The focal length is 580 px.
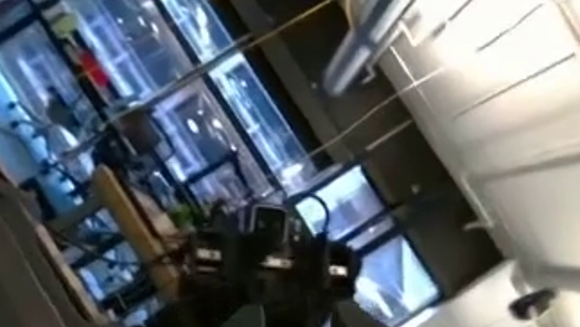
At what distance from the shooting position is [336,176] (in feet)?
14.620

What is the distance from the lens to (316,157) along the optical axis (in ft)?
14.568

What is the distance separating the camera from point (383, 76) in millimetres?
4643

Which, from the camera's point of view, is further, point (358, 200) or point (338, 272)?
point (358, 200)

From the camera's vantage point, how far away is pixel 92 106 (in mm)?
4231

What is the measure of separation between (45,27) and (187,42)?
3.422 ft

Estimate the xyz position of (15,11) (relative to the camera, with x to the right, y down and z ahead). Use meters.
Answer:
(-2.056, -1.132, 4.349)

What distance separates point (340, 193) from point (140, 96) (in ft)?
5.428

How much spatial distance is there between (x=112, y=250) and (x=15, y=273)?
2.686 meters

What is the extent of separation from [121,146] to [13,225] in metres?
3.629

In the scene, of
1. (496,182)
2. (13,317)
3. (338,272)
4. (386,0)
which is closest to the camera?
(13,317)

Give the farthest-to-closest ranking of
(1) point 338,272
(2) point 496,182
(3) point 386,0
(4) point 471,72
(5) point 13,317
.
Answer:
(2) point 496,182, (4) point 471,72, (3) point 386,0, (1) point 338,272, (5) point 13,317

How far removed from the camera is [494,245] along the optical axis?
448.7 centimetres

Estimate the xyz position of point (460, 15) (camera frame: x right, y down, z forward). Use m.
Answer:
(1.007, -0.870, 3.661)

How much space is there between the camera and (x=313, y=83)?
452.1 cm

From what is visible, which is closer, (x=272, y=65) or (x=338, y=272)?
(x=338, y=272)

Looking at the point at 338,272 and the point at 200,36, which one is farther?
the point at 200,36

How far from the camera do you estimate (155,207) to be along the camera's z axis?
2305 mm

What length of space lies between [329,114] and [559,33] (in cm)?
181.0

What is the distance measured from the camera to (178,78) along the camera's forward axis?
4433 mm

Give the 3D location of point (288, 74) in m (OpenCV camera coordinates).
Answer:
(-0.022, -0.660, 4.515)

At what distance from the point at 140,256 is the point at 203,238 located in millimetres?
1503

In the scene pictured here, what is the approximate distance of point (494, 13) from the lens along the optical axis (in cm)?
341.0
